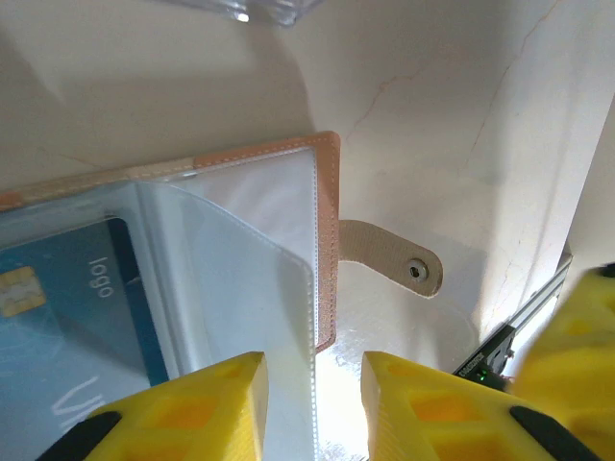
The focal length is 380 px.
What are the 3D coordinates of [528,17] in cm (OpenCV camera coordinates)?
(13.3, -12.9, 22.6)

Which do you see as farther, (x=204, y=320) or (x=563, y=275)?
(x=563, y=275)

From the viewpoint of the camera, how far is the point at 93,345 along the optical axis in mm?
99

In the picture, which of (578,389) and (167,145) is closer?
(578,389)

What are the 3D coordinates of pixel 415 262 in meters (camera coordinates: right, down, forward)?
(0.043, 0.013, 0.150)

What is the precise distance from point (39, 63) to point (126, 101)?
19 millimetres

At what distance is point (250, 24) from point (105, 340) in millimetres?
100

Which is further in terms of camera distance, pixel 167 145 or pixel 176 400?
pixel 167 145

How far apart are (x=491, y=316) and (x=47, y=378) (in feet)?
1.282

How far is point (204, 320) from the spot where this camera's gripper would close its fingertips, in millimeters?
50

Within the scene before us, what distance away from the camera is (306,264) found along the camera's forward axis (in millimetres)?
156

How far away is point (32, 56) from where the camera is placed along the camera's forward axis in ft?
0.271

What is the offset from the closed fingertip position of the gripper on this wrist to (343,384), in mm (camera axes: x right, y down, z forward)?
(20, 58, 132)

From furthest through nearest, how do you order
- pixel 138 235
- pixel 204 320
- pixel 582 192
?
pixel 582 192
pixel 204 320
pixel 138 235

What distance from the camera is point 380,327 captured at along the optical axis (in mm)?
231

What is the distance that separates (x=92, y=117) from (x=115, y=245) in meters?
0.033

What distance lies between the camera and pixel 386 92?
0.164 metres

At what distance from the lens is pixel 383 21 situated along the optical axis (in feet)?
0.488

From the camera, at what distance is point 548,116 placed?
30.3cm

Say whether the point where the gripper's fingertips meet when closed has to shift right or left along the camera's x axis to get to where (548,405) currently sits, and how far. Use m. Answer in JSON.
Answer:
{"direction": "right", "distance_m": 0.049}

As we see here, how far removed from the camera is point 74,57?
88 millimetres

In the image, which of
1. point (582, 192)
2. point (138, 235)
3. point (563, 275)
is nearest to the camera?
point (138, 235)

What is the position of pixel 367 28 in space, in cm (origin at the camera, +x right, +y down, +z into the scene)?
(2.3, -7.8, 14.5)

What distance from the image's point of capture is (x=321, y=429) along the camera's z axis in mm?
226

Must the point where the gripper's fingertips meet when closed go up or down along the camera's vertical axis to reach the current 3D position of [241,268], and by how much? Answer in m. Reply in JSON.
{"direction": "up", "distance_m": 0.021}

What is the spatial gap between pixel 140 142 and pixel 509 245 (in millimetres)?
339

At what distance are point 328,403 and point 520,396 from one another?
0.157m
